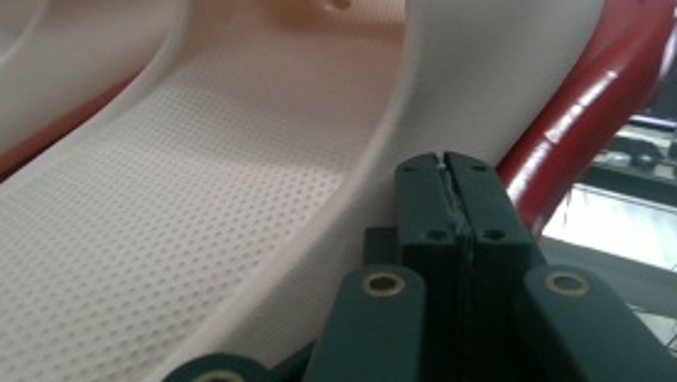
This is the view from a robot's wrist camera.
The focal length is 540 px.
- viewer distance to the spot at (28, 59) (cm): 19
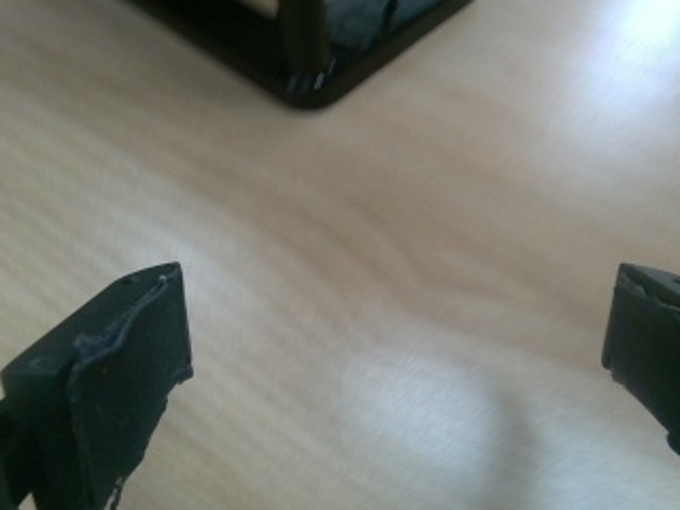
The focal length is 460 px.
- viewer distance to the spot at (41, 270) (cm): 14
